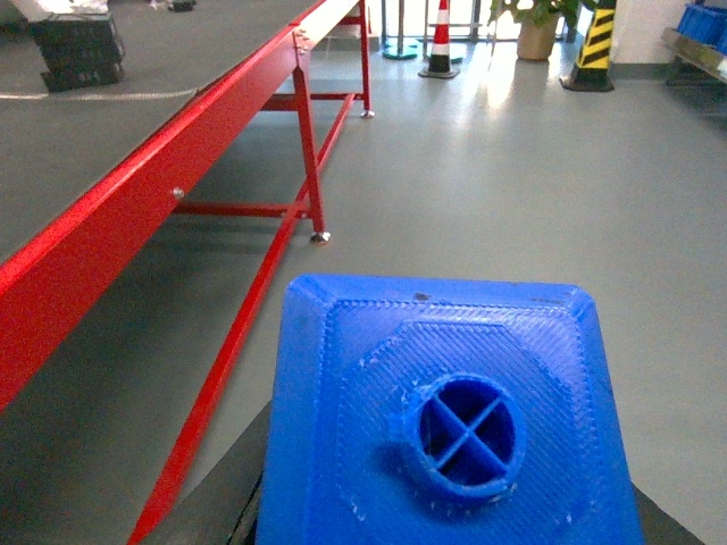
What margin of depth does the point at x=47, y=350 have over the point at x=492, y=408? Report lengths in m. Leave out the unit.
0.438
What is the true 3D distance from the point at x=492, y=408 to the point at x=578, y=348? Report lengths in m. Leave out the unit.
0.016
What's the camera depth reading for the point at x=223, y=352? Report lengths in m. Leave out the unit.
1.313
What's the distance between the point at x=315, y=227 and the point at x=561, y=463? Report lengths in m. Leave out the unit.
1.970
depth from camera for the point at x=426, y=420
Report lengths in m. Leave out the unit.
0.064
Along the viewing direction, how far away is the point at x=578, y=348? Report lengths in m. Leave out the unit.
0.066
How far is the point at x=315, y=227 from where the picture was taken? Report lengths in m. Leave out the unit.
1.995
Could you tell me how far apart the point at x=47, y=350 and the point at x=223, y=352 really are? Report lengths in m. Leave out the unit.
0.824
